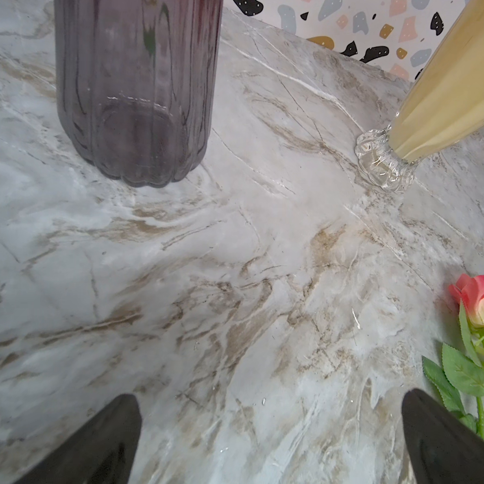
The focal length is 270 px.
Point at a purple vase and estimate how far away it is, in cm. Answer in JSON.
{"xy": [134, 45], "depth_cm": 13.6}
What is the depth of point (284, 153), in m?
0.299
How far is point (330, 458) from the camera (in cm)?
19.4
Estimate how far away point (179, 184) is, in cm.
22.9
